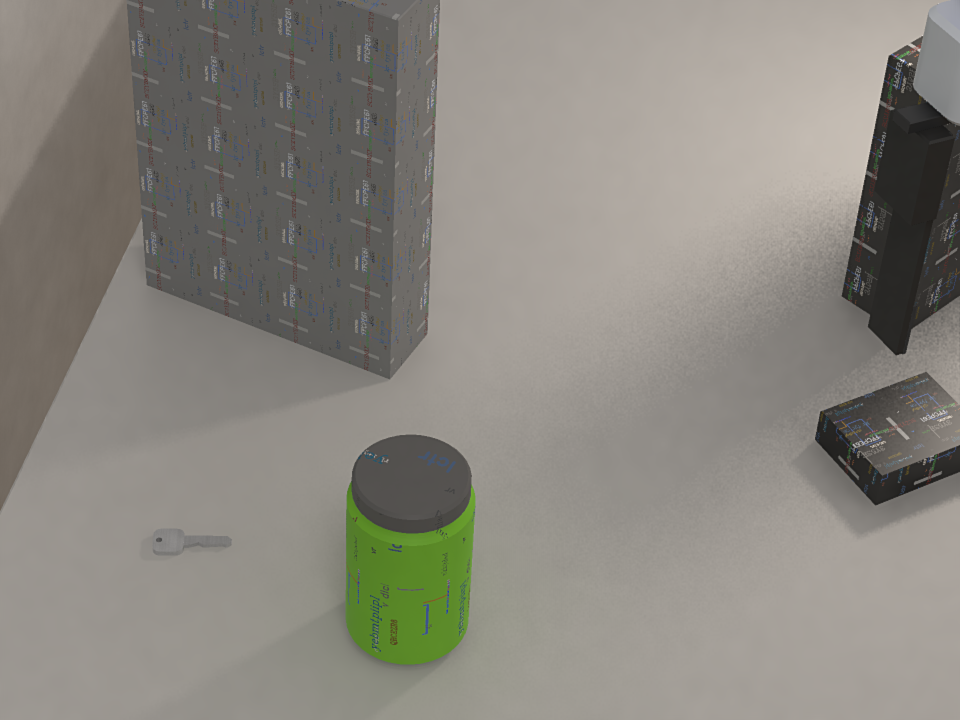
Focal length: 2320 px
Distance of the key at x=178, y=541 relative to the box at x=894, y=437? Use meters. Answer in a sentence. The distance from the box at x=894, y=437 to the key at x=178, y=541 is 0.47 metres.
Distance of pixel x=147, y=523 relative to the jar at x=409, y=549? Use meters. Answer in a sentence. The distance from the jar at x=409, y=549 to pixel x=147, y=523 is 0.23 metres.
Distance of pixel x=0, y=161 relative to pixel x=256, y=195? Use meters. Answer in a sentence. The distance from pixel x=256, y=195 to pixel x=0, y=161 is 0.32 metres.
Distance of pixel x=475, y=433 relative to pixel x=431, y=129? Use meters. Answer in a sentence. The distance from pixel x=431, y=129 to pixel x=475, y=433 is 0.20 metres.
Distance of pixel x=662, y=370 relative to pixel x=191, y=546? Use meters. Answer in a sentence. The distance from pixel x=191, y=546 to pixel x=662, y=370 is 0.35 metres.
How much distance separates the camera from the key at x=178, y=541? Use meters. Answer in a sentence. The key at x=178, y=541 is at a depth of 1.45 metres.
